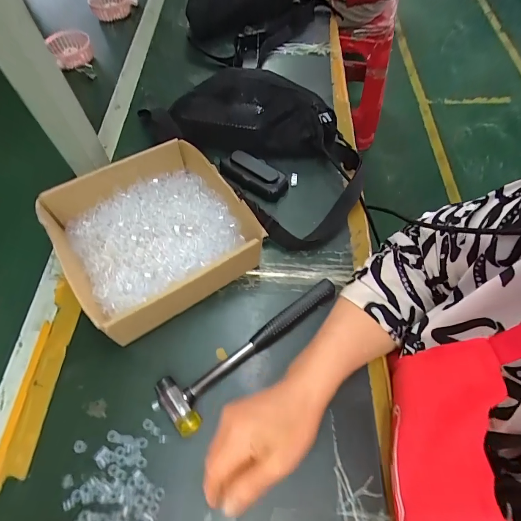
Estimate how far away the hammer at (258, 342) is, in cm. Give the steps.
Edge pixels: (175, 429), (328, 279)
Real size across the line of sight ≈ 24.6 cm
Size in the image = √((328 - 175)² + (429 - 279)²) = 214 px
Focal length ≈ 330 px
Distance = focal length × real size / size in the image = 330 × 24.6 / 214 = 37.9 cm
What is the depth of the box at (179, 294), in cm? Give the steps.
Edge pixels: (66, 280), (227, 183)
Real size across the line of sight ≈ 24.0 cm
Size in the image = √((227 - 66)² + (280 - 183)²) = 188 px
Distance = focal length × real size / size in the image = 330 × 24.0 / 188 = 42.1 cm
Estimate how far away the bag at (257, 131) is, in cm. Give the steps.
Edge pixels: (180, 96), (341, 230)
Real size across the line of sight ≈ 31.9 cm
Size in the image = √((341 - 180)² + (230 - 96)²) = 209 px
Distance = focal length × real size / size in the image = 330 × 31.9 / 209 = 50.4 cm
